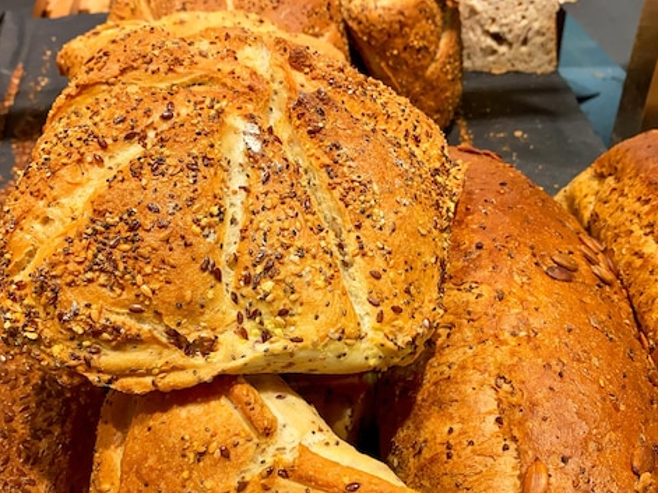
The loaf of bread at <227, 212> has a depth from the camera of 38.0 cm.
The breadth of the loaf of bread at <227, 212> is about 15.5 cm.
